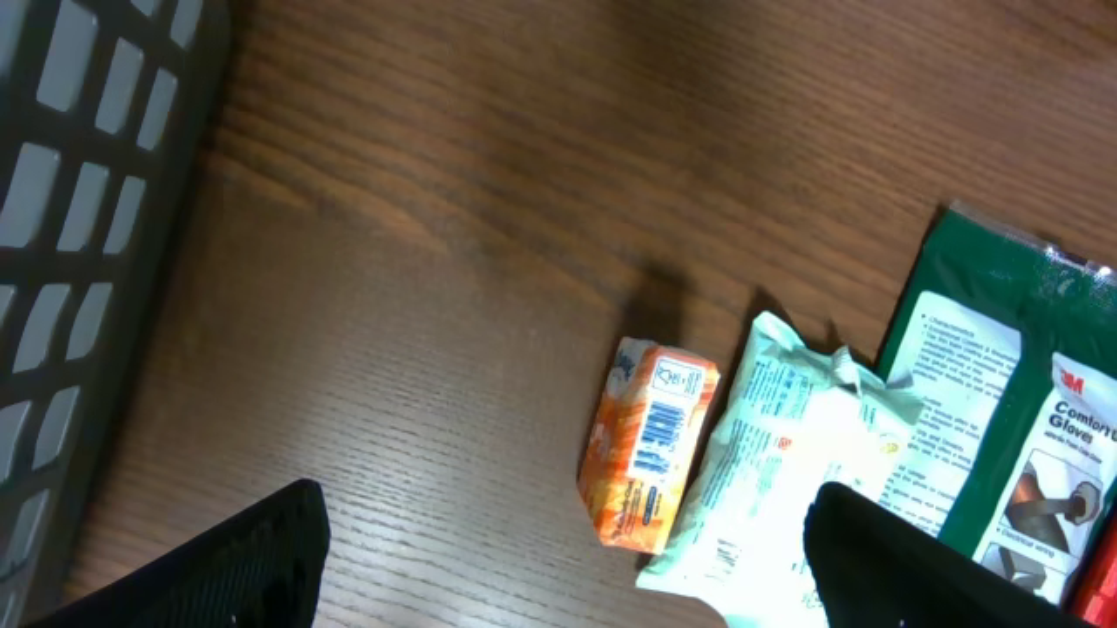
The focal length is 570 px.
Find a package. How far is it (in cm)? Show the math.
Pixel: (660, 382)
Endpoints: (611, 544), (671, 349)
Size in pixels = √((671 − 611)² + (544 − 349)²) = 204 px
Physical size ≈ 7.4 cm
Distance from the camera = focal length × physical size / size in pixels = 570 × 7.4 / 204 = 20.7 cm
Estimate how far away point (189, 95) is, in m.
0.205
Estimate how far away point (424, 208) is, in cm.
24.5
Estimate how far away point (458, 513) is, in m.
0.250
